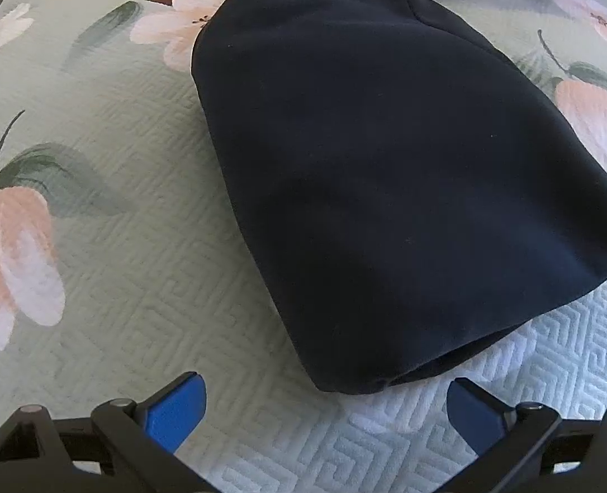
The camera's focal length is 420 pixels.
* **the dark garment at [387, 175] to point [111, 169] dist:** 0.19 metres.
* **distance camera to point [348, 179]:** 0.18 metres.
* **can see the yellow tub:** No.
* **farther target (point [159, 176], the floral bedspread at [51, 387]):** Point [159, 176].
